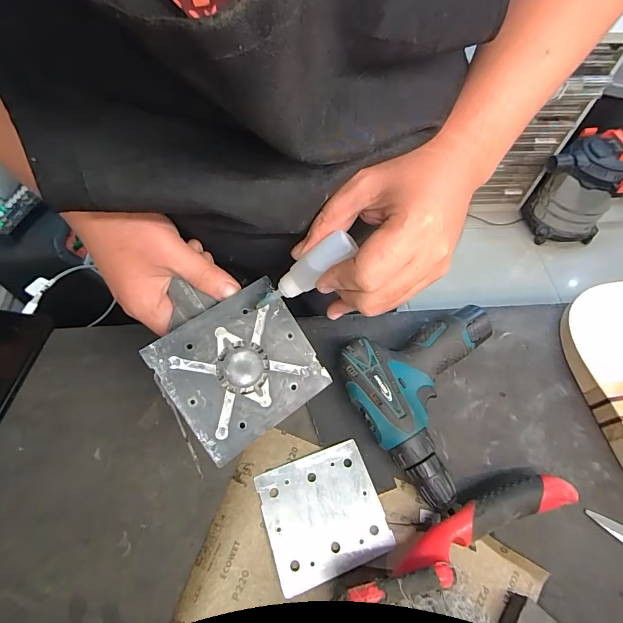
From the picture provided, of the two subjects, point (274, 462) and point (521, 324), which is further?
point (521, 324)

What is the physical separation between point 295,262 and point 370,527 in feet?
0.885

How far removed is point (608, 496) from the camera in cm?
38.2

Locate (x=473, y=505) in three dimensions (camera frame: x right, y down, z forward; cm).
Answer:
(14.8, 17.7, 33.5)

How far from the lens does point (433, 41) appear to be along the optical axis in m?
0.176

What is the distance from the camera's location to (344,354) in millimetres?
400

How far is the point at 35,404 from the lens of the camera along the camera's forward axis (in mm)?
409

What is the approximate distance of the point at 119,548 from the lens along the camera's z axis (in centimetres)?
34.5

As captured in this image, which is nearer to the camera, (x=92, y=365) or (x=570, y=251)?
(x=92, y=365)

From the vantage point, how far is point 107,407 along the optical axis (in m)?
0.417

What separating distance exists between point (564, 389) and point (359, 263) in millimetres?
374

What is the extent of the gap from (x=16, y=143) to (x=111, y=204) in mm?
125

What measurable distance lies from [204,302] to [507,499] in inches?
12.72

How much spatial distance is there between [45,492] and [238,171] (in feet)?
1.233

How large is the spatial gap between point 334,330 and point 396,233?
0.269 meters

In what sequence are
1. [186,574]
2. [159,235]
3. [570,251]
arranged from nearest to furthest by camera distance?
[159,235]
[186,574]
[570,251]

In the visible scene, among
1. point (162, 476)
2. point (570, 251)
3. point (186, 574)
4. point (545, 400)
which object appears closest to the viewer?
point (186, 574)

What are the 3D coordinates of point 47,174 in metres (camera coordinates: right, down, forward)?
(-0.147, -0.076, 0.205)

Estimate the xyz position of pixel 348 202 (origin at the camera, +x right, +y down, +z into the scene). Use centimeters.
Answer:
(2.6, -7.5, 25.1)

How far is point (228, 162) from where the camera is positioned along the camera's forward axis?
22.3cm

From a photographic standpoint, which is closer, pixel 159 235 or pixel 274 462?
pixel 159 235

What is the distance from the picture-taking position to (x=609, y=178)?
1283mm

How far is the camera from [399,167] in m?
0.242
